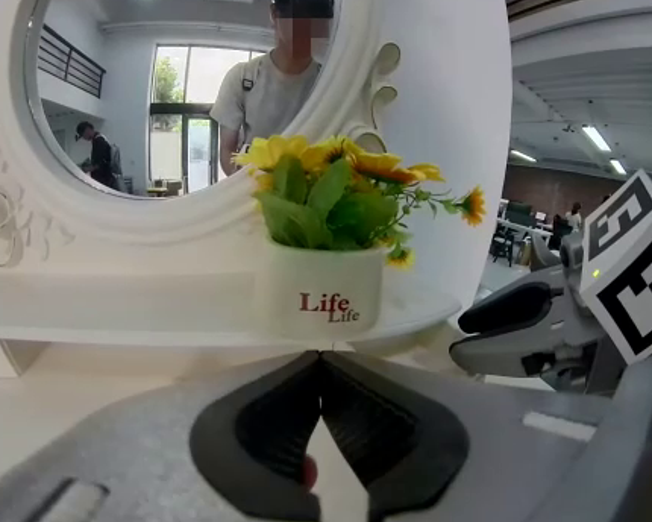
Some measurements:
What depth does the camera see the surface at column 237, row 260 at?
Around 27.9 cm.
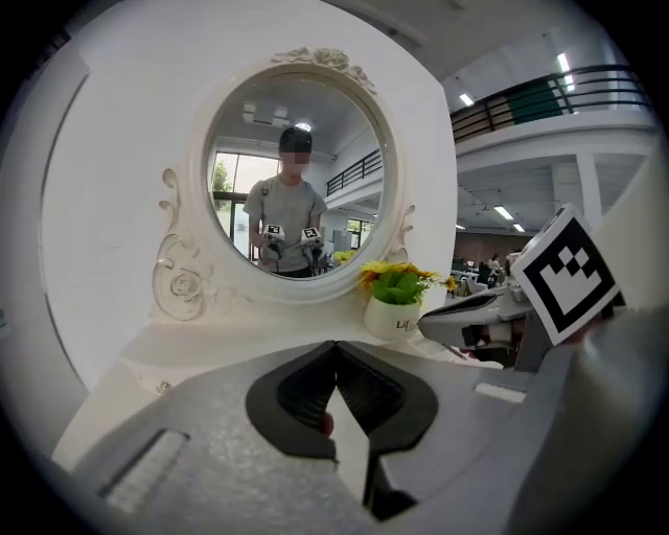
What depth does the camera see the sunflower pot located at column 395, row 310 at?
Around 30.2 cm.
